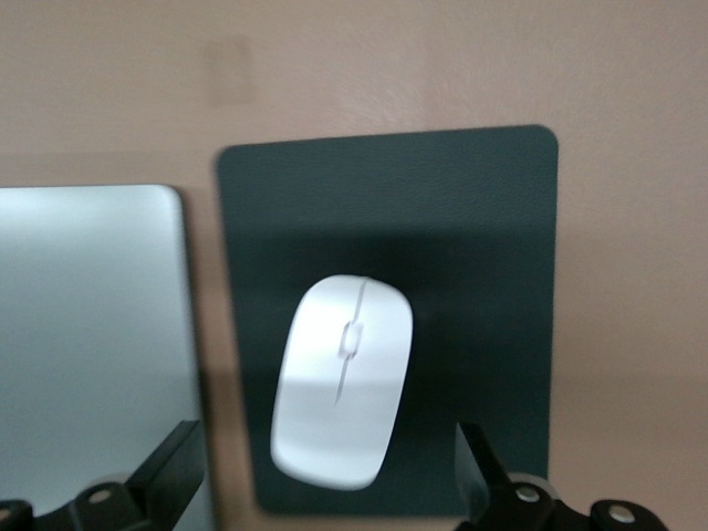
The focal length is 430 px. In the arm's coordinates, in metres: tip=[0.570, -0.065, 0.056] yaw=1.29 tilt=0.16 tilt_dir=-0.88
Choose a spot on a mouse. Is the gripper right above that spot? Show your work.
Mouse: pixel (350, 336)
Going straight down, the gripper lands at: (346, 371)
Gap right in the picture ≈ 0.003 m
Gap up in the picture ≈ 0.018 m
Picture right, in the arm's axes = (cos(yaw), sin(yaw)) = (cos(1.29), sin(1.29)) = (0.277, 0.961)
Picture up, in the arm's axes = (-sin(yaw), cos(yaw)) = (-0.961, 0.277)
Move = gap right · picture right + gap up · picture up = 0.003 · (0.277, 0.961) + 0.018 · (-0.961, 0.277) = (-0.016, 0.008) m
Goal = tip + move = (0.570, -0.065) + (-0.016, 0.008) = (0.554, -0.057) m
Length of the move = √((-0.016)² + 0.008²) = 0.018 m
Lined up (within 0.02 m)? 0.018 < 0.02, so yes
